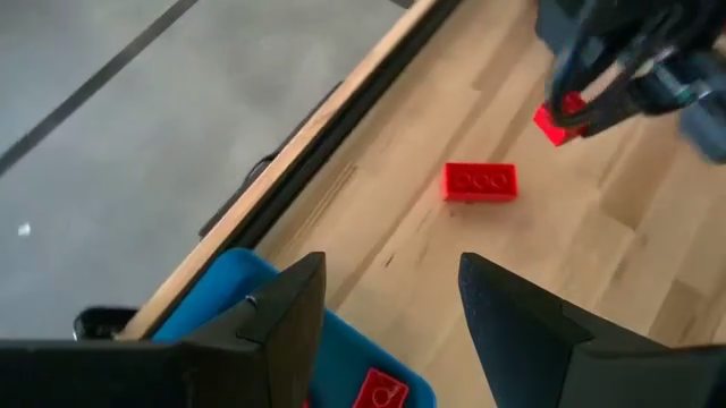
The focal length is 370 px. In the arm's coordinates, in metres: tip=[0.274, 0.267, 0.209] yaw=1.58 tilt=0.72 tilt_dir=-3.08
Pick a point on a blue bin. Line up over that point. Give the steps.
Blue bin: at (238, 272)
Going straight down, the gripper lands at: (391, 323)
Offset right in the picture: about -0.126 m
Offset up in the picture: about 0.039 m
Picture right, in the arm's axes = (cos(yaw), sin(yaw)) = (cos(1.58), sin(1.58)) = (-0.009, 1.000)
Picture up, in the arm's axes = (-sin(yaw), cos(yaw)) = (-1.000, -0.009)
Move = offset right * picture right + offset up * picture up = -0.126 * (-0.009, 1.000) + 0.039 * (-1.000, -0.009) = (-0.038, -0.126) m
New position = tip + move = (0.274, 0.267) + (-0.038, -0.126) = (0.236, 0.141) m
Distance to move = sqrt((-0.038)^2 + (-0.126)^2) = 0.132 m
Lined up before moving (within 0.02 m)? 0.132 >= 0.02, so no
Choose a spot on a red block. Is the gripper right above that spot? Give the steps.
Red block: at (478, 181)
Going straight down, the gripper lands at: (391, 323)
Offset right in the picture: about 0.083 m
Offset up in the picture: about 0.123 m
Picture right, in the arm's axes = (cos(yaw), sin(yaw)) = (cos(1.58), sin(1.58)) = (-0.009, 1.000)
Picture up, in the arm's axes = (-sin(yaw), cos(yaw)) = (-1.000, -0.009)
Move = offset right * picture right + offset up * picture up = 0.083 * (-0.009, 1.000) + 0.123 * (-1.000, -0.009) = (-0.124, 0.082) m
New position = tip + move = (0.274, 0.267) + (-0.124, 0.082) = (0.150, 0.349) m
Distance to move = sqrt((-0.124)^2 + 0.082^2) = 0.149 m
Lined up (within 0.02 m)? 0.149 >= 0.02, so no
